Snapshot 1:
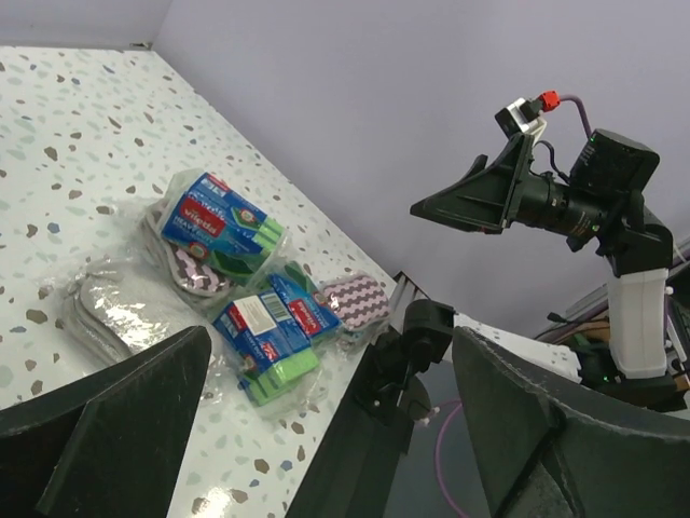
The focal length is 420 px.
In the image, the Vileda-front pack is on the left.
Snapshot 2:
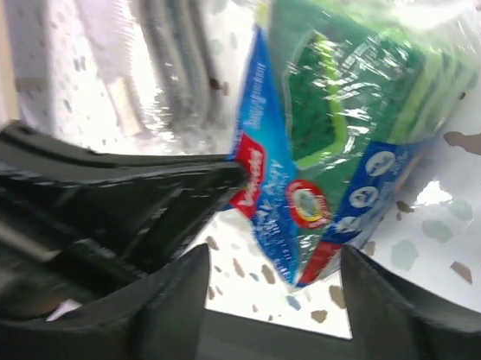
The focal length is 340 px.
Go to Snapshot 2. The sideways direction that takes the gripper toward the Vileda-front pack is right.
